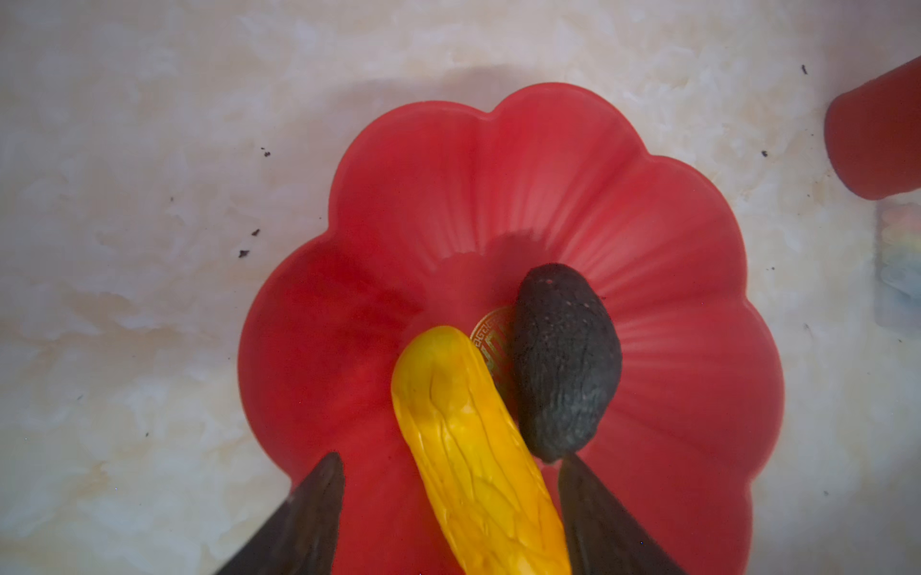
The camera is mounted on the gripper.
1. with the fruit bowl at pixel (468, 196) as reference, is the black-green avocado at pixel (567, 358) up or down in the image
down
2. Tell me: which way should the gripper move sideways to avoid the fruit bowl at pixel (468, 196), left or right?
left
3. Would the gripper be moving toward the black-green avocado if it traveled left?
nope
4. Advancing 2 centimetres: do the gripper fingertips stop short of the black-green avocado?
yep
